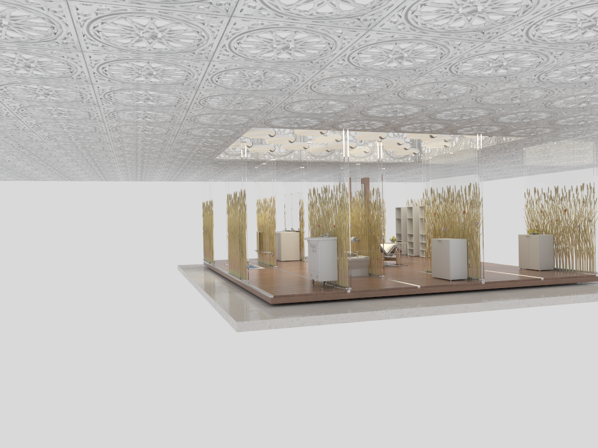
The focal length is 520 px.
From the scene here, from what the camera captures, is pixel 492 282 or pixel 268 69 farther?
pixel 492 282

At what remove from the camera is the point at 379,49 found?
5135 millimetres

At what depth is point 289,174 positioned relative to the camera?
15.3 meters

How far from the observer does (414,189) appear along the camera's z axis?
15.8 meters

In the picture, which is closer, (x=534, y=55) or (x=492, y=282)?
(x=534, y=55)

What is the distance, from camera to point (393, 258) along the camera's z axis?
41.7 ft

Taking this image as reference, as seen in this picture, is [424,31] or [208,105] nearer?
[424,31]

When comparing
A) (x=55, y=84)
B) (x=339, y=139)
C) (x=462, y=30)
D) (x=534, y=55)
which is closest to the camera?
(x=462, y=30)

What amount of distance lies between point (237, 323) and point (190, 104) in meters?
3.17

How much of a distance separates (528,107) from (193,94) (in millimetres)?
5060

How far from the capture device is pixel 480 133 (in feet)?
29.3

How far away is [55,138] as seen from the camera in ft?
32.6

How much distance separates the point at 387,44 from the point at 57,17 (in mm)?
2913

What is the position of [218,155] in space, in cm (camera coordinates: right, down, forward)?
(-202, -171, 1293)

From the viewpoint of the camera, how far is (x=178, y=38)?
15.5ft

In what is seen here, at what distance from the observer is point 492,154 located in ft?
45.9

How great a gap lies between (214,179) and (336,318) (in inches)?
556

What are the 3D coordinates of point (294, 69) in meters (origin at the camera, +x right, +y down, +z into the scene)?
(-0.05, -1.71, 5.73)

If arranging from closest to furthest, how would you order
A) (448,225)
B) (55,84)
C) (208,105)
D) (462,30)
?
(462,30)
(55,84)
(208,105)
(448,225)

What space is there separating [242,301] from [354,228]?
3456 mm

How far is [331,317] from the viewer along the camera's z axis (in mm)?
7011

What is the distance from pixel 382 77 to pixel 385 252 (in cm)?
651

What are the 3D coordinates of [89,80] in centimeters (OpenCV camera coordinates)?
(-244, -167, 602)
